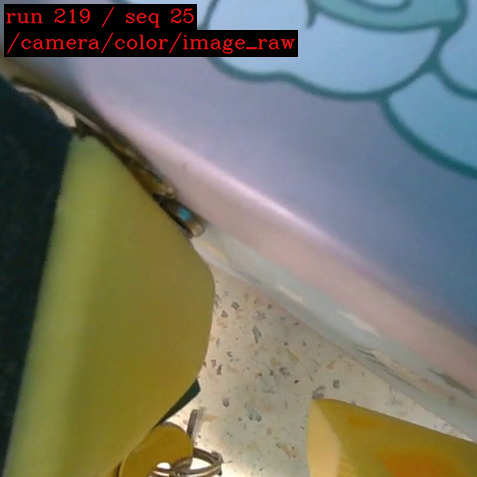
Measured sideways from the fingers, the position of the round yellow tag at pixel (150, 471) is 1.3 cm left.
